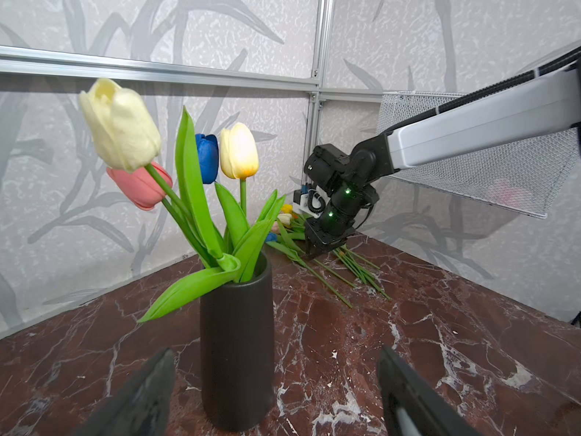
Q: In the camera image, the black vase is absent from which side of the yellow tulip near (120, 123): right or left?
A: left
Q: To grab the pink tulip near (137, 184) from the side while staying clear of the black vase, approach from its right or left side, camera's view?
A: left
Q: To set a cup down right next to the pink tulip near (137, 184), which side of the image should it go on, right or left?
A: left
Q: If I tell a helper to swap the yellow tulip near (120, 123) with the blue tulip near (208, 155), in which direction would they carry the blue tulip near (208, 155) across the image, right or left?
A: left
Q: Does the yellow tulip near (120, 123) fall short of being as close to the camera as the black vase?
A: no
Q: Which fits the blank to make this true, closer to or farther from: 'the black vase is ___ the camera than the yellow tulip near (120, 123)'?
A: farther from
